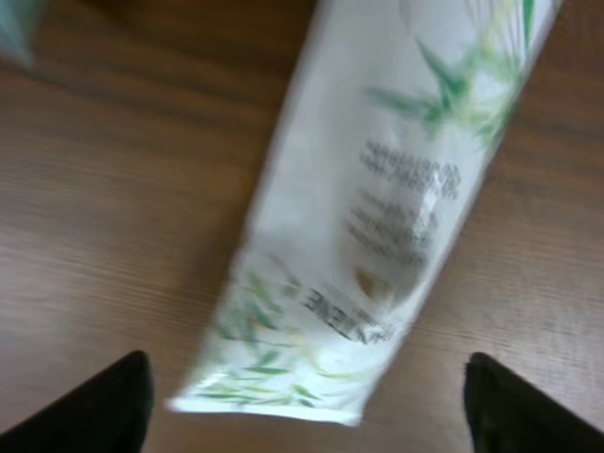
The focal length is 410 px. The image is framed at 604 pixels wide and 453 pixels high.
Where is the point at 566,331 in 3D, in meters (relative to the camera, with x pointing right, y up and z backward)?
(0.099, -0.039, -0.150)

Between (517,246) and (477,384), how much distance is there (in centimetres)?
7.3

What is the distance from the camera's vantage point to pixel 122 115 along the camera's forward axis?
0.479 ft

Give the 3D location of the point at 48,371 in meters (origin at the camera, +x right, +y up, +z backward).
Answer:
(-0.118, -0.068, -0.189)

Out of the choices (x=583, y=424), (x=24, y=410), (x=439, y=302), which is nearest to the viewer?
(x=583, y=424)

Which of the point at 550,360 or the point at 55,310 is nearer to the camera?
the point at 550,360

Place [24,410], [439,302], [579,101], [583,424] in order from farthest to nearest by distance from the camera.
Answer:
1. [24,410]
2. [439,302]
3. [579,101]
4. [583,424]

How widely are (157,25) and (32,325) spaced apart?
14.0 centimetres

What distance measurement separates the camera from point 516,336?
0.504 ft

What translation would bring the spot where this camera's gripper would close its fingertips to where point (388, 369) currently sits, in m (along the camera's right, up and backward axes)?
(0.035, -0.023, -0.070)

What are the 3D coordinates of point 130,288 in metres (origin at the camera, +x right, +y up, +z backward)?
(-0.071, -0.026, -0.169)

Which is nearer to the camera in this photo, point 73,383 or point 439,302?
point 439,302

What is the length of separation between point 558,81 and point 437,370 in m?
0.11

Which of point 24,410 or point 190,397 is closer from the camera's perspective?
point 190,397

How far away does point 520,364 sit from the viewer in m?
0.16

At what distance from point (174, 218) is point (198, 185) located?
1.7 cm

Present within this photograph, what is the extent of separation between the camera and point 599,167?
0.13 m

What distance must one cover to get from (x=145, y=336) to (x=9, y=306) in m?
0.06

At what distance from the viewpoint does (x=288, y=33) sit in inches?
5.14

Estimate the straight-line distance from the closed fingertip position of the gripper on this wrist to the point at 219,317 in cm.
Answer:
7.8

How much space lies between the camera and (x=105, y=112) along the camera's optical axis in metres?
0.15

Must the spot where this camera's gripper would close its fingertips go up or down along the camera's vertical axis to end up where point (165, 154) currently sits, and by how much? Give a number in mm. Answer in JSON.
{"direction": "up", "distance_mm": 61}

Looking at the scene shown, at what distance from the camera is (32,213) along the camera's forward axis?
163 mm

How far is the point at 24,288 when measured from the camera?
0.576ft

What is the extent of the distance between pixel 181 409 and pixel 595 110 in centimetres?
19.8

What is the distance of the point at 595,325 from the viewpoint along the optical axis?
0.486 ft

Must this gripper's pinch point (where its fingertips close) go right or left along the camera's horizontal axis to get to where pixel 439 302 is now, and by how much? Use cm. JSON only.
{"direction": "right", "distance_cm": 5.2}
